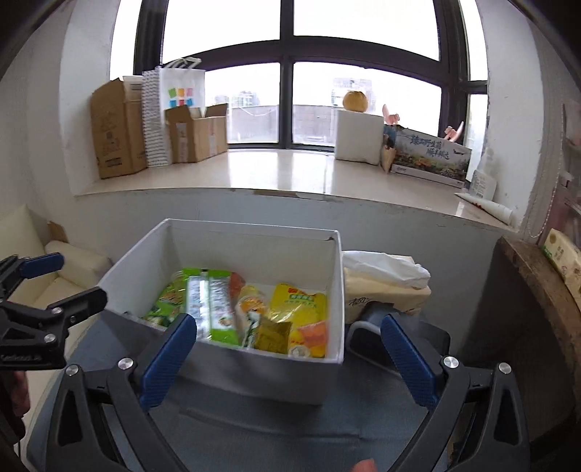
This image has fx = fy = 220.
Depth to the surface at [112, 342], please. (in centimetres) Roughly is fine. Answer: 25 cm.
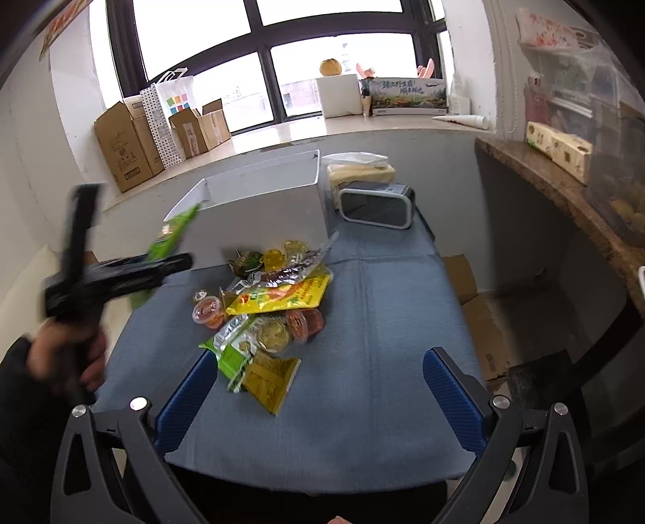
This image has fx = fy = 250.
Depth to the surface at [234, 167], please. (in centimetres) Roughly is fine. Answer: 62 cm.
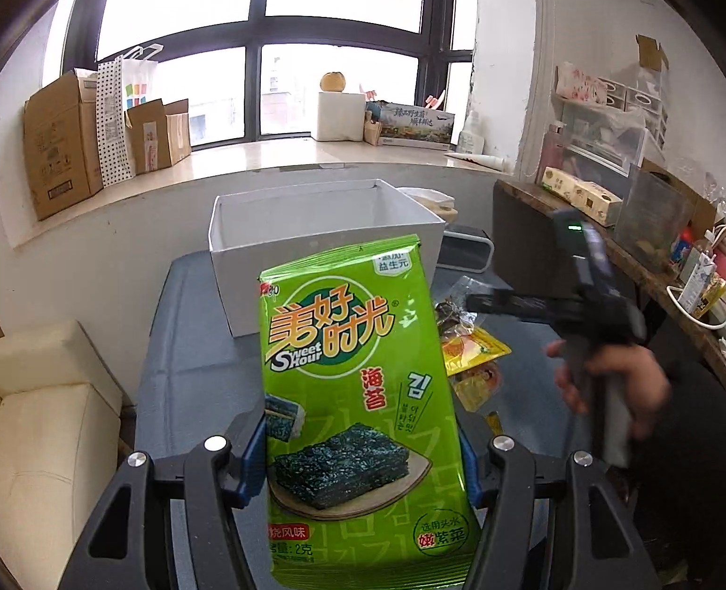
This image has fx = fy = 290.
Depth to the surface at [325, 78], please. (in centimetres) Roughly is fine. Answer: 77 cm.
